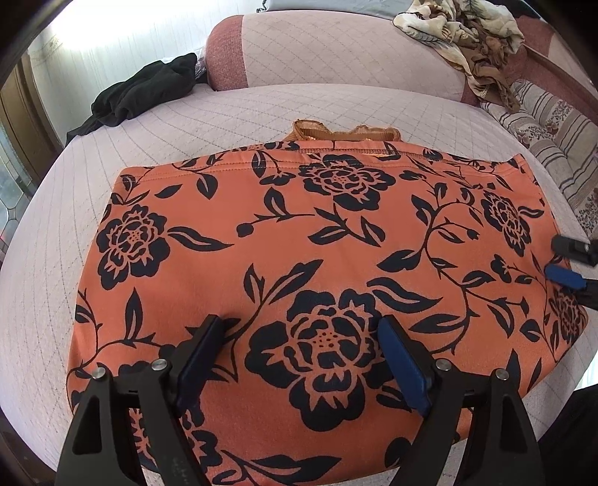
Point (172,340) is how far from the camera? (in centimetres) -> 10.5 centimetres
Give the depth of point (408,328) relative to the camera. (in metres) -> 0.104 metres
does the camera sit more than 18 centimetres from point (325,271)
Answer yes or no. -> No
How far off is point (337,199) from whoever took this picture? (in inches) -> 6.2 inches
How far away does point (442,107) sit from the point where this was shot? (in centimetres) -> 36.4 centimetres
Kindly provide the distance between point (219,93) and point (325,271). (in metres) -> 0.490 metres
